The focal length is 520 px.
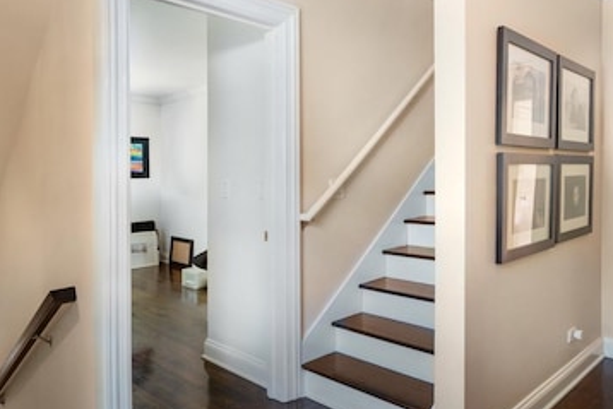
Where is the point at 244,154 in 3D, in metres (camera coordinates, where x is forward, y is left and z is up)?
(3.25, 0.37, 0.29)

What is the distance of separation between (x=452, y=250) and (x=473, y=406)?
25.9 inches

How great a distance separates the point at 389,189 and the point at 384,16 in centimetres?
108

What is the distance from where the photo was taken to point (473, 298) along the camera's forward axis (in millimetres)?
2092

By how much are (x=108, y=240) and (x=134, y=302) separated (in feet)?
11.6

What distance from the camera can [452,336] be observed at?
2.07m

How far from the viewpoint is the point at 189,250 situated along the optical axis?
7371 millimetres

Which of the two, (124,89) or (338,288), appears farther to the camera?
(338,288)

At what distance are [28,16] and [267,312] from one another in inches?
73.8

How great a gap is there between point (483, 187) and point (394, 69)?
156 centimetres

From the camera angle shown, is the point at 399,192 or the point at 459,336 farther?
the point at 399,192

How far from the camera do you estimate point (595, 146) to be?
342cm

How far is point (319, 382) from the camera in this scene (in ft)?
9.18

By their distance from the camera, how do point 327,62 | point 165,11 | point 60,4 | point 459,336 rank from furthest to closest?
point 165,11, point 327,62, point 60,4, point 459,336

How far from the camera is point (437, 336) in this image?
213 cm

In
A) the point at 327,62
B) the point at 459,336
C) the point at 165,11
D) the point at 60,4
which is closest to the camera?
the point at 459,336

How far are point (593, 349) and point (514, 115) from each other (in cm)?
188

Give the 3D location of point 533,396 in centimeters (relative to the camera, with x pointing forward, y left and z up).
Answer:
(251, -115, -97)

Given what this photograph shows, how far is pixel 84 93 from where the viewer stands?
2.20 m

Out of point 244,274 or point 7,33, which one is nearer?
point 7,33

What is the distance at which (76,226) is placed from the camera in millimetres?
2282

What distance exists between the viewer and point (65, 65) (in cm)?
239

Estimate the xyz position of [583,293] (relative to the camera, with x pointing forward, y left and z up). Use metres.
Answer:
(3.19, -1.74, -0.56)
